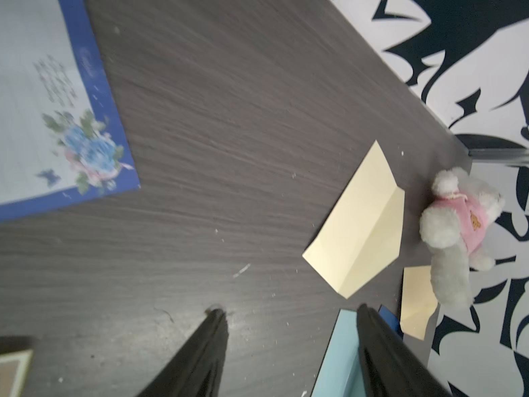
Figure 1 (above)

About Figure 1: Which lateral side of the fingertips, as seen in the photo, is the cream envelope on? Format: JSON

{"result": "right"}

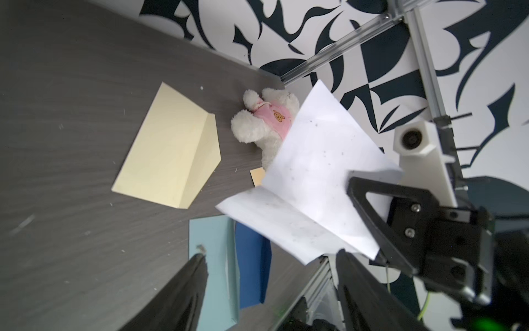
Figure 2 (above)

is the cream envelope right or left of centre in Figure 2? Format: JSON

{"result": "left"}

